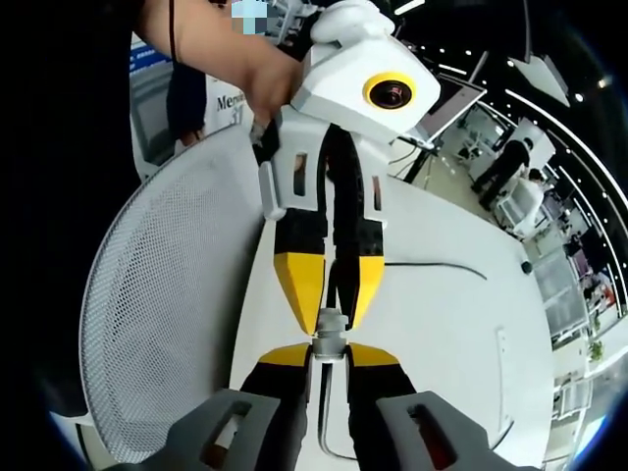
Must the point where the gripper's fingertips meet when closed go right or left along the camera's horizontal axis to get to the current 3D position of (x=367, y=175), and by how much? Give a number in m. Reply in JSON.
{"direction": "right", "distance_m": 0.025}

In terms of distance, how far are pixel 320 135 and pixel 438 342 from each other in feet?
1.221

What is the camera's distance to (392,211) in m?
0.471

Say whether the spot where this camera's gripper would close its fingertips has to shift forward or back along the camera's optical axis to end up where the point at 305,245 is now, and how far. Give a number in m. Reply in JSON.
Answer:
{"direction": "back", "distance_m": 0.023}

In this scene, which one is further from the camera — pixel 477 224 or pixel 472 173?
pixel 472 173

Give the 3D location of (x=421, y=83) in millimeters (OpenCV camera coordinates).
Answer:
(49, -79, 72)

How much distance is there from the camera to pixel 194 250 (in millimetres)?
226

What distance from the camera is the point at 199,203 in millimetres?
229

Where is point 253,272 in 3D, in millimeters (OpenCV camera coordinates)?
(-101, 43, 293)

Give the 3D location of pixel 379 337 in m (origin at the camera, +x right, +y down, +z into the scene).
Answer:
(0.086, 0.142, 0.285)

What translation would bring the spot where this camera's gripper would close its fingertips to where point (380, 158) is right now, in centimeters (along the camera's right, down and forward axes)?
(3.6, -12.1, 0.7)

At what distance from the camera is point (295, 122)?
0.102m

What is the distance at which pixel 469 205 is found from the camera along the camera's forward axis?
238.0cm

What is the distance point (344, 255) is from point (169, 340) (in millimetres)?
215

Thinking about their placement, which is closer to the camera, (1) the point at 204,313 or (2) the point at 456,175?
(1) the point at 204,313

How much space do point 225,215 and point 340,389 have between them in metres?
0.291

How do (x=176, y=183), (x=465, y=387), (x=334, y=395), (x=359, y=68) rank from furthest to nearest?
(x=465, y=387), (x=334, y=395), (x=176, y=183), (x=359, y=68)

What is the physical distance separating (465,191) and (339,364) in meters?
3.389

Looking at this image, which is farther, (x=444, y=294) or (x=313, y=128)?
(x=444, y=294)

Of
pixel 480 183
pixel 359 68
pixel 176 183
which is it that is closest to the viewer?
pixel 359 68

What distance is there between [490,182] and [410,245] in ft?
11.095

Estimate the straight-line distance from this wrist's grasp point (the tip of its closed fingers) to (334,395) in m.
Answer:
0.167

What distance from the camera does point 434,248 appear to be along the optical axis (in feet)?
1.448

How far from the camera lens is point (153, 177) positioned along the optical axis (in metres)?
0.163

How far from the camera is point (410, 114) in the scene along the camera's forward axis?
0.095m

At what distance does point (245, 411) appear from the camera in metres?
0.043

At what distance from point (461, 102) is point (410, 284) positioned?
480 millimetres
